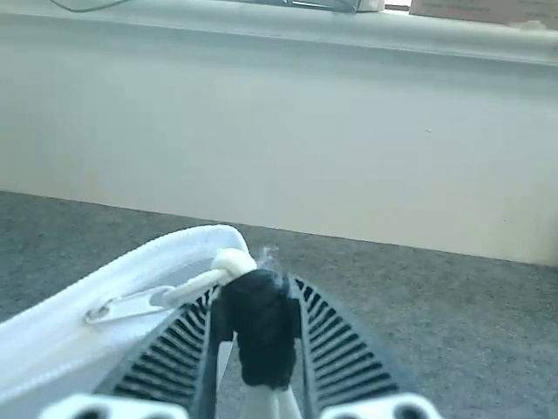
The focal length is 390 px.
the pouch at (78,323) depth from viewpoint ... 12 centimetres.
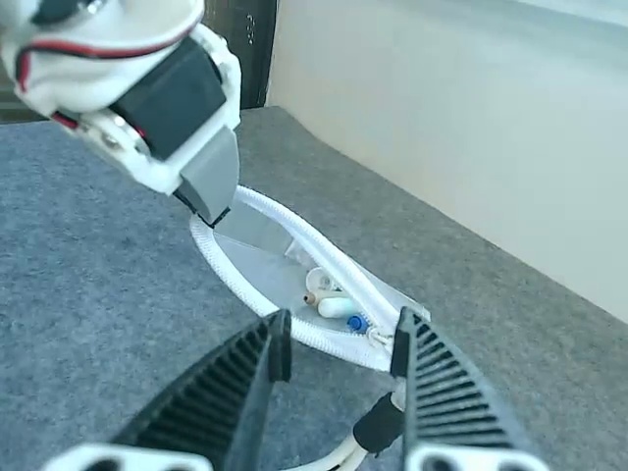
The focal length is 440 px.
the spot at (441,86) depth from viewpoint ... 50 centimetres.
